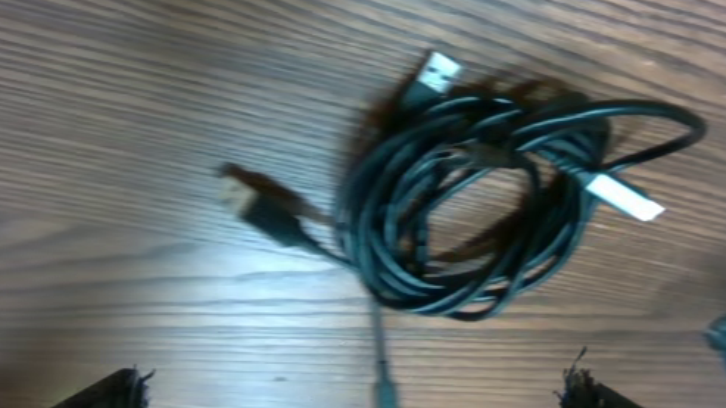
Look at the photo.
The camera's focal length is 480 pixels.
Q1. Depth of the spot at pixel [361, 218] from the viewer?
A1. roughly 0.198 metres

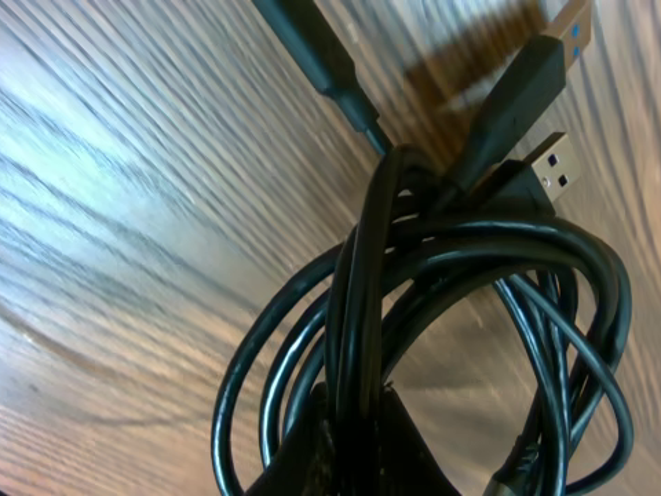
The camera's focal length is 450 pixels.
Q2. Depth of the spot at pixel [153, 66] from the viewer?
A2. roughly 0.113 metres

